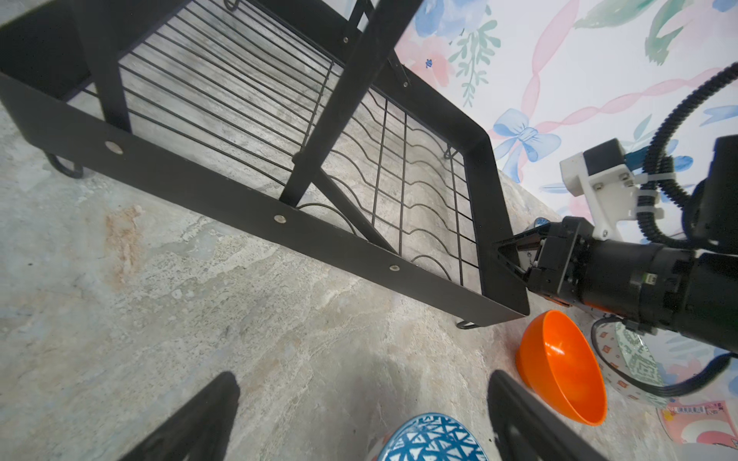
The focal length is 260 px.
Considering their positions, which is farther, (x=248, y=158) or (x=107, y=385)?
(x=248, y=158)

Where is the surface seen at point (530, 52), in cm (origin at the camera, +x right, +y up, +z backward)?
(26.5, 27.5, -40.9)

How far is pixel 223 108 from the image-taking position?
9.84 inches

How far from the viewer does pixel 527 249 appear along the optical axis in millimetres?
283

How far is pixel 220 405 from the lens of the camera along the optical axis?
0.081 metres

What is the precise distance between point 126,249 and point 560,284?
1.076 ft

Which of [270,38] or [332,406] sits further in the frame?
[270,38]

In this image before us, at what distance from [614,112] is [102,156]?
2.271 feet

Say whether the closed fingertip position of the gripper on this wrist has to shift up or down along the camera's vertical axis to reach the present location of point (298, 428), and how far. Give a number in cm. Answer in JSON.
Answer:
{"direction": "down", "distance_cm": 7.6}

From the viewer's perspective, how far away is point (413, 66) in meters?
0.446

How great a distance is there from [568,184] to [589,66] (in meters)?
0.305

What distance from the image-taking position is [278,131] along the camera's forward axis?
0.272 m

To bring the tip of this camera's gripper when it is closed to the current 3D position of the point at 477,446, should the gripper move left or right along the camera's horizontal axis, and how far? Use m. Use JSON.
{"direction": "right", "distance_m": 0.083}

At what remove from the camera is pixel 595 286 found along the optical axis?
214 mm

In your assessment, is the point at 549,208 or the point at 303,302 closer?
the point at 303,302

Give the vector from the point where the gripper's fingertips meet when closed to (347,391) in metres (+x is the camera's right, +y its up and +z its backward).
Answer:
(-0.012, -0.067, -0.116)

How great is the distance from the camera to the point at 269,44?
1.057 ft

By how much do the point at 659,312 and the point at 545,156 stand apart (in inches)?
17.56

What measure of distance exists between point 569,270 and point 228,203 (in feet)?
0.896

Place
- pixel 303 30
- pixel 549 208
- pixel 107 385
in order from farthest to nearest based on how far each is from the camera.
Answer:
pixel 549 208, pixel 303 30, pixel 107 385

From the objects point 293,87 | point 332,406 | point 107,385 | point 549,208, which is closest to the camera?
point 107,385

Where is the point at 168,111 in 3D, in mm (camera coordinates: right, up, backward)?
(-166, 100, -219)

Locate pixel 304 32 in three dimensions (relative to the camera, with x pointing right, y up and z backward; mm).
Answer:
(-76, 248, -334)

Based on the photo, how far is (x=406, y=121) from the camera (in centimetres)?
42.5

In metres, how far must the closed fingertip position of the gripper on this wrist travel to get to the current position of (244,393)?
0.124

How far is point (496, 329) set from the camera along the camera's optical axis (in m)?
0.337

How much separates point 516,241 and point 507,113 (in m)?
0.315
